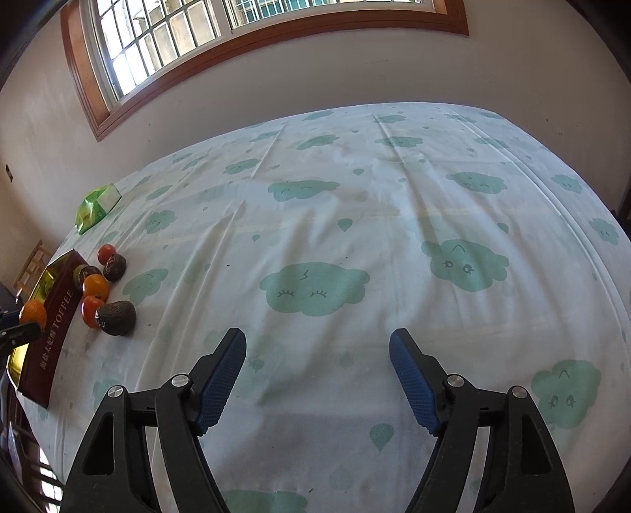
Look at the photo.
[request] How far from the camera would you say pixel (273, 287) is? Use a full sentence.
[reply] The distance between the lens and pixel (273, 287) is 6.4 inches.
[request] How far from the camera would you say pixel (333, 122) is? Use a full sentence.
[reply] The distance between the lens and pixel (333, 122) is 15.2 inches.
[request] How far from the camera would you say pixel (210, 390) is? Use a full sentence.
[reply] The distance between the lens and pixel (210, 390) is 2.8 inches.
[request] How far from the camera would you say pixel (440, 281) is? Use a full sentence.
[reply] The distance between the lens and pixel (440, 281) is 5.5 inches.
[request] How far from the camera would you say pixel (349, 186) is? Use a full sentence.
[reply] The distance between the lens and pixel (349, 186) is 8.9 inches.
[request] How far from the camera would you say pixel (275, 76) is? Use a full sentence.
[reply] The distance between the lens and pixel (275, 76) is 22.3 inches.
